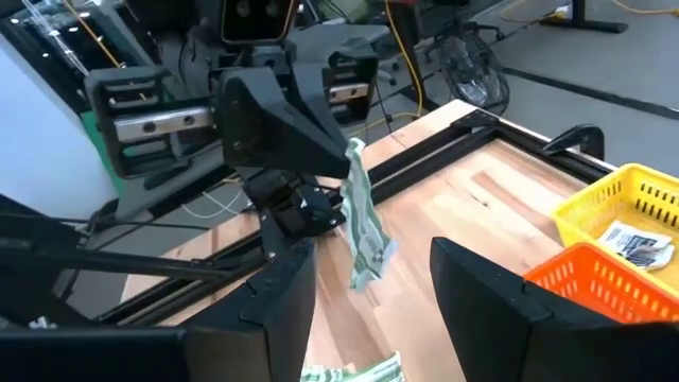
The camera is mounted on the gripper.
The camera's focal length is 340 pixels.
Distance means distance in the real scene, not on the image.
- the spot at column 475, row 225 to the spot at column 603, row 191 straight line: 0.145 m
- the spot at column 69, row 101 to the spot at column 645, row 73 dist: 4.035 m
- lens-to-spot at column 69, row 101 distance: 2.807 m
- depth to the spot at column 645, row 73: 1.854 m
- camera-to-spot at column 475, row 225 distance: 0.455 m
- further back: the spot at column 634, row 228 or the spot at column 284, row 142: the spot at column 634, row 228
